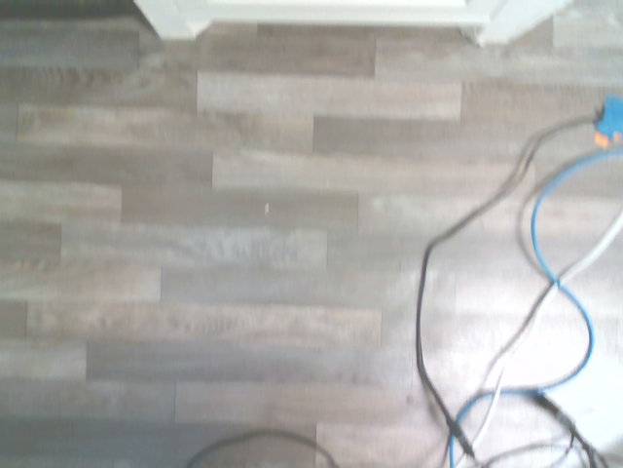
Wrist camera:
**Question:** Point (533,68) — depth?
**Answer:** Roughly 99.9 cm from the viewpoint.

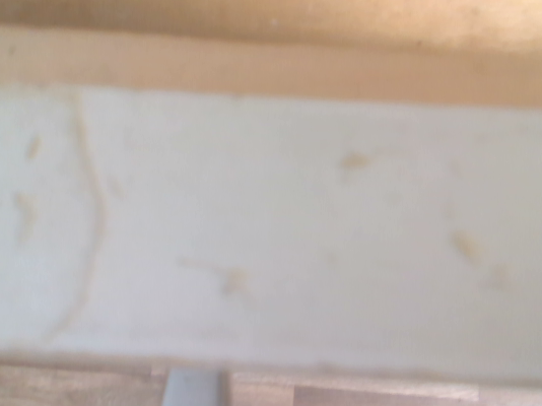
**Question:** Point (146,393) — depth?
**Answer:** Roughly 84.5 cm from the viewpoint.

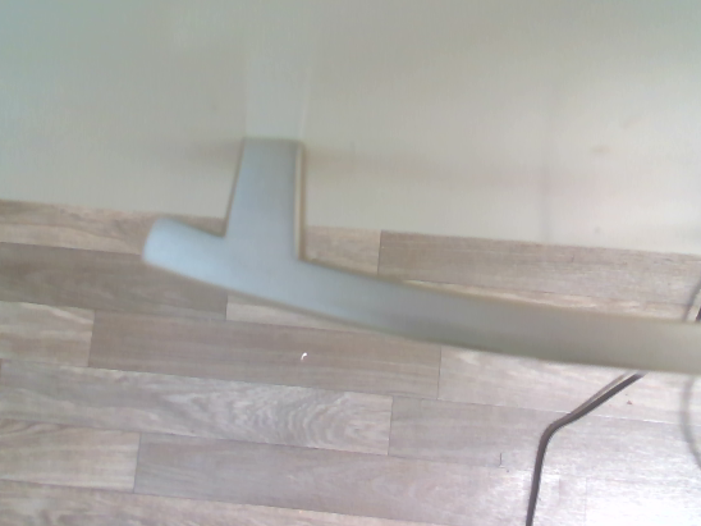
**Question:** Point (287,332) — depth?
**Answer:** Roughly 88.3 cm from the viewpoint.

